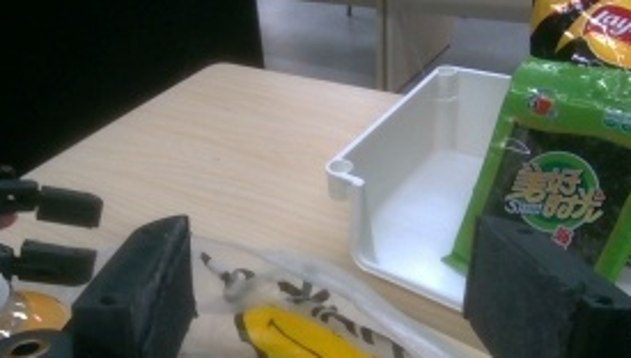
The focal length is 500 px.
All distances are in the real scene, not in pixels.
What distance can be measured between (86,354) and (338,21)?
2692 mm

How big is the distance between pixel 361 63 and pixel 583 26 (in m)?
1.933

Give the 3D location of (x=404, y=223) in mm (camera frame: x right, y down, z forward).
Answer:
(73, 38, 416)

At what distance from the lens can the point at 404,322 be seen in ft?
0.714

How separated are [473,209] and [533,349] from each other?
28.8 centimetres

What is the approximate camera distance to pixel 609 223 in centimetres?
29.7

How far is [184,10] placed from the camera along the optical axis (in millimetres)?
1571

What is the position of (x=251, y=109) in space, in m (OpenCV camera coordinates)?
(-0.079, -0.085, 0.615)

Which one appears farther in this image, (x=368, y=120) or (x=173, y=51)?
(x=173, y=51)

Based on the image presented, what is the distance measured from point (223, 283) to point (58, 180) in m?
0.332

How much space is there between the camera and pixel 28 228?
459 millimetres

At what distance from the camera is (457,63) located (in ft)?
6.972

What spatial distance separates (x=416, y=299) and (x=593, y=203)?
0.126 metres

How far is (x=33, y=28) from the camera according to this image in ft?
4.126

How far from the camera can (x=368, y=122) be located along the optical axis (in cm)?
56.2

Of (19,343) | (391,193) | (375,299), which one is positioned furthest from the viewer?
(391,193)

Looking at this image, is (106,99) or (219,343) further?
(106,99)

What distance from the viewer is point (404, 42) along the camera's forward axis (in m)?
1.860

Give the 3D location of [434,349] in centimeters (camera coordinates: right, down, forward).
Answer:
(4.7, 6.8, 19.7)

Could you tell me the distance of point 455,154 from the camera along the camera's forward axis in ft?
1.611

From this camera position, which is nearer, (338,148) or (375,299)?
(375,299)

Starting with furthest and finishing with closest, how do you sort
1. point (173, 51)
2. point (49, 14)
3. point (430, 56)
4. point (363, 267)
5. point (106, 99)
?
point (430, 56) > point (173, 51) > point (106, 99) > point (49, 14) > point (363, 267)

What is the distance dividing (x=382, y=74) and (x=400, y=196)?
1.522 metres
